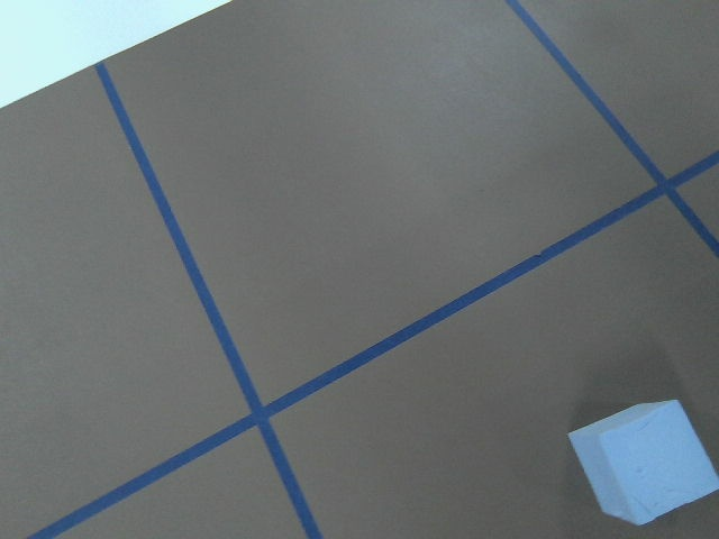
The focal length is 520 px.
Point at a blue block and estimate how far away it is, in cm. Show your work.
Pixel: (647, 466)
Endpoints: (591, 485), (697, 437)
Size in pixels = √((697 - 591)² + (485 - 437)²) = 116 px
Physical size ≈ 8.2 cm
Depth = focal length × physical size / size in pixels = 520 × 8.2 / 116 = 36.8 cm
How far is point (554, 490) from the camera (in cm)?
39.4
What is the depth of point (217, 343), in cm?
43.5
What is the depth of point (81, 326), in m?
0.443
